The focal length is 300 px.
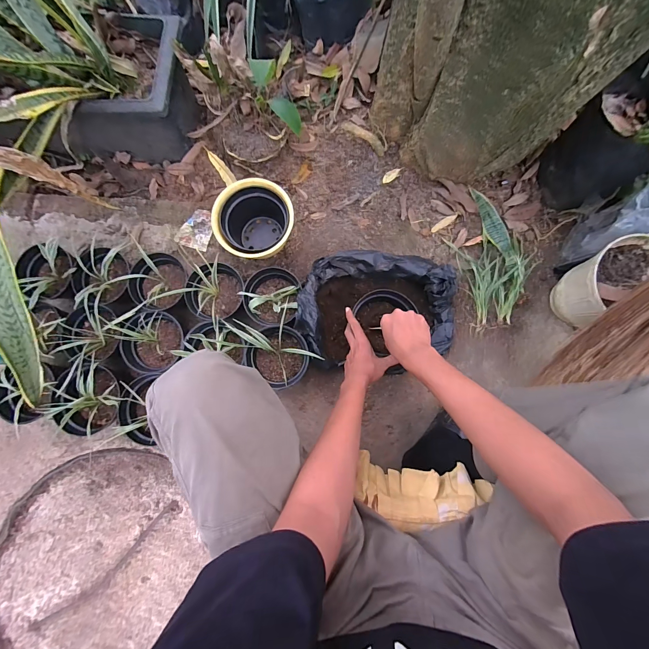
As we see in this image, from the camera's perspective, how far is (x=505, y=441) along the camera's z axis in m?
0.350

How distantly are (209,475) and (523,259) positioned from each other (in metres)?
0.810

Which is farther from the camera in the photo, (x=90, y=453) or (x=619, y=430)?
(x=90, y=453)

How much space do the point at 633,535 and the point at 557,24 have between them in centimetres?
60.6

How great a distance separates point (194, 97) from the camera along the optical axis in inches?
31.37

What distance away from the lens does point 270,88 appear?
2.370 feet

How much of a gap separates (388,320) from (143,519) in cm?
74.4

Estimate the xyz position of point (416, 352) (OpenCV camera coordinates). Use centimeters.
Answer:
(14.7, 4.5, 48.3)

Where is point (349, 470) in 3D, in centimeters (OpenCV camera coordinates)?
(3.4, 19.9, 41.2)

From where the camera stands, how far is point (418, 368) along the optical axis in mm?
467

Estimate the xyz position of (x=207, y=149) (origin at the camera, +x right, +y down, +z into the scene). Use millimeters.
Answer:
(-320, -478, 824)

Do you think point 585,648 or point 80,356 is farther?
point 80,356

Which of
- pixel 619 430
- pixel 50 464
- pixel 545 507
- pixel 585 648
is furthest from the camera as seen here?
pixel 50 464

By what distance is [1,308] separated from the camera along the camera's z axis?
0.476 m

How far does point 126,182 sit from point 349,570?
3.351ft

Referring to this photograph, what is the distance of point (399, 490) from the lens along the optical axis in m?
0.521

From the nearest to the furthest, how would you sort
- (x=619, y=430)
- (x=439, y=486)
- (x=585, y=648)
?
1. (x=585, y=648)
2. (x=619, y=430)
3. (x=439, y=486)

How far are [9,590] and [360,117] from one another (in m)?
1.431

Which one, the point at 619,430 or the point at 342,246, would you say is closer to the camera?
the point at 619,430

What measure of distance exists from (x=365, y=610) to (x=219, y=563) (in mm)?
192

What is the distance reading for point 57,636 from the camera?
701mm

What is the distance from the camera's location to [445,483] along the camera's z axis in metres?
0.532

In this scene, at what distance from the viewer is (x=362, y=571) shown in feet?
1.302
